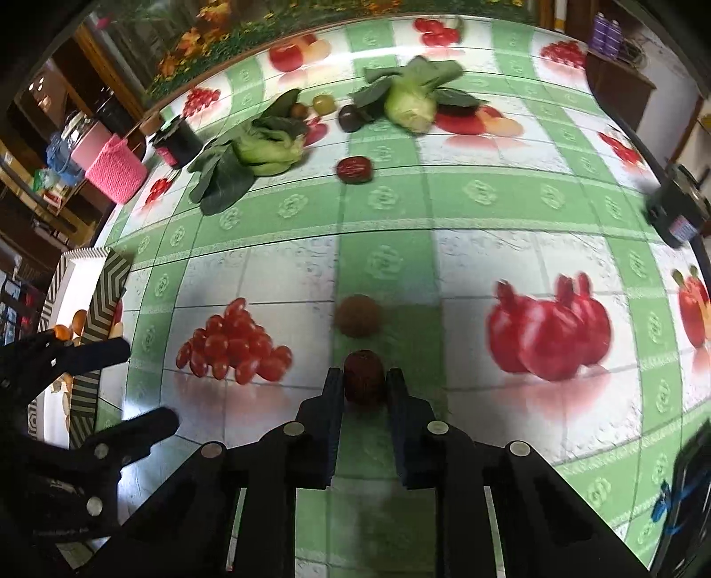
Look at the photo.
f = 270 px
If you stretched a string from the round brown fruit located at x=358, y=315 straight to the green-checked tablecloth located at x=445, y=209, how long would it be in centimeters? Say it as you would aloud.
Nine centimetres.

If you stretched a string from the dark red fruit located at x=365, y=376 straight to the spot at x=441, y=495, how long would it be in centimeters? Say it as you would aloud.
Seven centimetres.

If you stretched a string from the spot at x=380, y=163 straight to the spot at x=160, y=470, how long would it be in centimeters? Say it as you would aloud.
Twenty-nine centimetres.

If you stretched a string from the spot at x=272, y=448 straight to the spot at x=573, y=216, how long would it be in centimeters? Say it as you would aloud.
Twenty-two centimetres.

